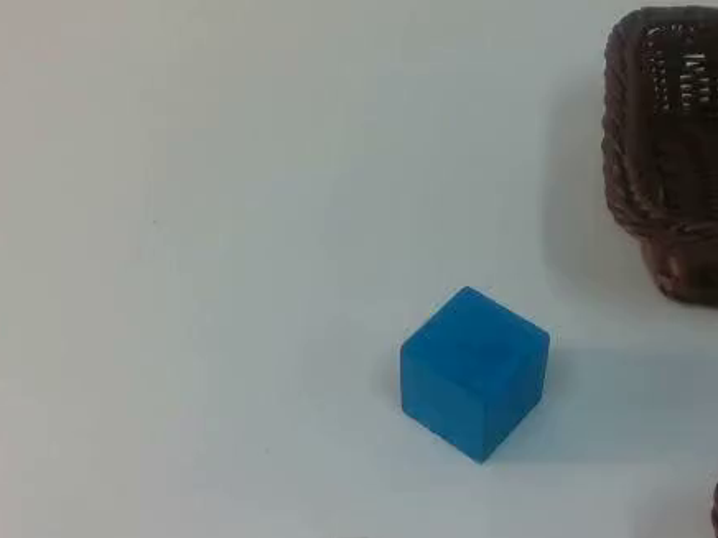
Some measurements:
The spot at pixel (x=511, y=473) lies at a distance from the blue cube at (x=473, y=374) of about 5 cm.
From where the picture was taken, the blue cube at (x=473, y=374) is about 43 cm away.
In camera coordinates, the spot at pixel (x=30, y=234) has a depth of 58 cm.
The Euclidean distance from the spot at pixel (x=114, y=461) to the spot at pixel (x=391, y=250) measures 18 cm.
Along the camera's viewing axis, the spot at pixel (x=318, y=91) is 66 cm out.
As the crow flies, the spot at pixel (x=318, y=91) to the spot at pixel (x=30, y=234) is 20 cm.
